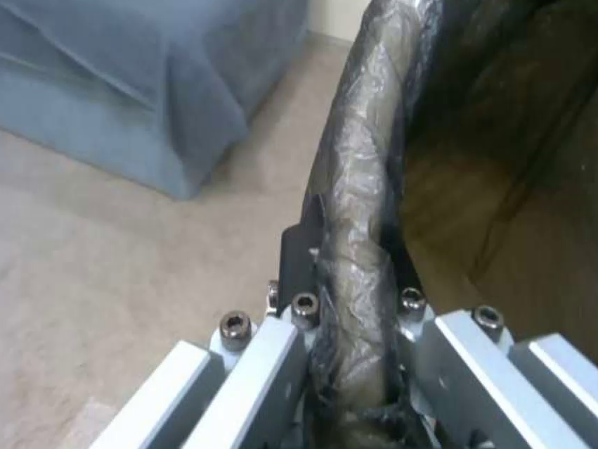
Prompt: Point (138, 340) closer than point (22, 238)? Write 1 for yes and 0 for no.
Response: 1

Prompt: How much distance lies between point (147, 250) and point (138, 340), point to point, in inches? Tell me briefly.
Response: Around 5.8 inches, point to point.

Prompt: Tell me the distance from the viewpoint to point (157, 32). Measure in inches. Tell me briefly.
Response: Approximately 20.6 inches.

Prompt: quick q: point (147, 250) under 52 inches from the cam? Write 1 for yes and 0 for no.
Response: 1

Prompt: What is the Euclidean distance between point (22, 238) and point (8, 414), in inches? Tell me briefly.
Response: 11.1 inches

Prompt: What is the depth value of point (0, 67), in inches? Answer in a sentence.
Response: It's 27.3 inches away.

